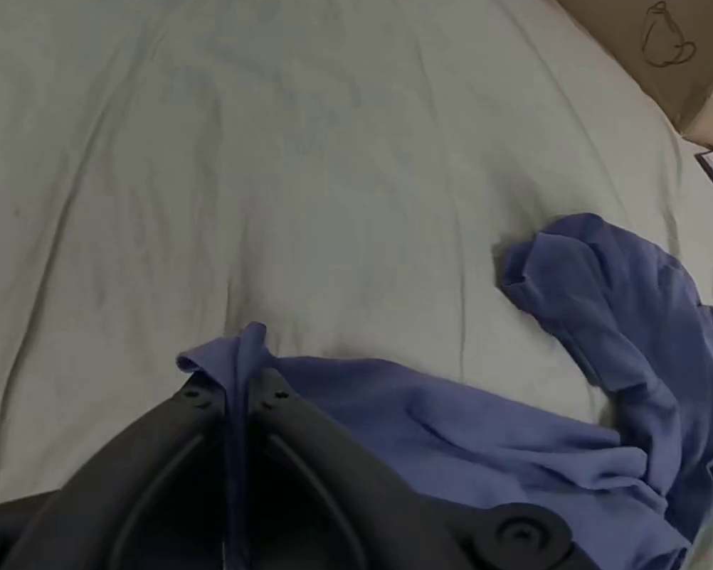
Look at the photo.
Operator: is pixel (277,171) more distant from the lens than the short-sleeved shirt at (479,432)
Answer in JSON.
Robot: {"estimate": true}
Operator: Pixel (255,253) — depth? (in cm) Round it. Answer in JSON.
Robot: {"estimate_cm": 23}
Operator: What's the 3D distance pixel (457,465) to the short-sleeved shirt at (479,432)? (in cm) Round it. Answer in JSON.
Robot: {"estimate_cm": 2}
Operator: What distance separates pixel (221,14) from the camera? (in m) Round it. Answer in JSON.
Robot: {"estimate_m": 0.35}
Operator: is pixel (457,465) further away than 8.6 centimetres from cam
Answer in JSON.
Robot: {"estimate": true}
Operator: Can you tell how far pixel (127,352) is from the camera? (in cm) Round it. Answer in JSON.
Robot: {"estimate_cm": 19}
